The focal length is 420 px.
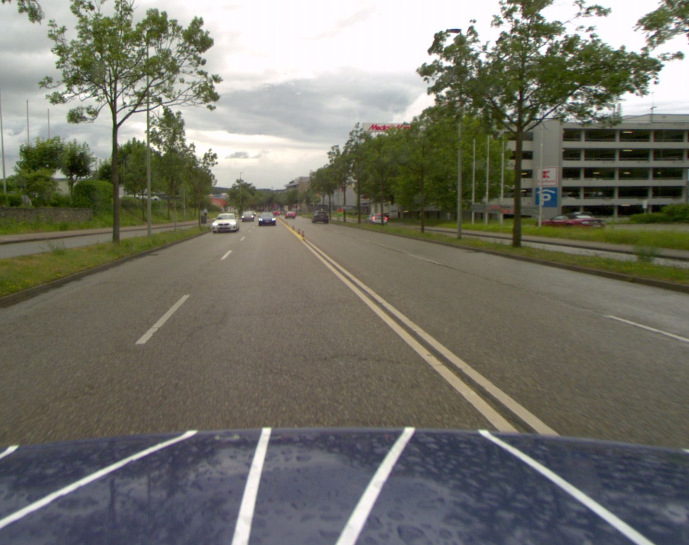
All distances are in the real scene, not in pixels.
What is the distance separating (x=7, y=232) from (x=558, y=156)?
71214mm

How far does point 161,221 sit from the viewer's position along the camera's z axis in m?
44.0

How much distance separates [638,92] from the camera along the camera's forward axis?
16.2 meters

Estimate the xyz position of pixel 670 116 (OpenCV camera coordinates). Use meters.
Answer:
(56.73, -28.66, 84.92)

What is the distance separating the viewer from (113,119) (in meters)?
13.4

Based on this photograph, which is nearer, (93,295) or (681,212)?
(93,295)

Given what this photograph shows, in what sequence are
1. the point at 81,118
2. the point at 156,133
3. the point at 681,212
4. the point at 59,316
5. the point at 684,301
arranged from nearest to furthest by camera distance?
1. the point at 59,316
2. the point at 684,301
3. the point at 81,118
4. the point at 156,133
5. the point at 681,212

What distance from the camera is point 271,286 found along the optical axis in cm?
946

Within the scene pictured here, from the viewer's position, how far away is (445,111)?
17.8 m

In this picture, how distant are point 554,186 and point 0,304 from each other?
74155mm

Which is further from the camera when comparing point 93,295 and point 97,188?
point 97,188

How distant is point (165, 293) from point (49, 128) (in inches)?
1239

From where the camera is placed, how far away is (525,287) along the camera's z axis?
34.9 ft

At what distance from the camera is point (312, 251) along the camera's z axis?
17.2m

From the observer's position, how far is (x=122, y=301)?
25.1 feet

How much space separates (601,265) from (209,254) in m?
12.7

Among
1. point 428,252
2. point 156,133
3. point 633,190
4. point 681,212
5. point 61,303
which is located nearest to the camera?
point 61,303

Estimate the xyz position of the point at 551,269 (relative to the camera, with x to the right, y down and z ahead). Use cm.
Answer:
(576, -19, 1372)

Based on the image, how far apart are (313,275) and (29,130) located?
29.9 meters

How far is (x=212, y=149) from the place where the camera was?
3210 cm

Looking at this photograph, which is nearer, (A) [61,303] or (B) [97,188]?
(A) [61,303]

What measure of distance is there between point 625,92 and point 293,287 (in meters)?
11.8

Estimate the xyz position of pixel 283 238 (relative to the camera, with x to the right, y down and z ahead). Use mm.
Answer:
(-3813, -2012, 24748)
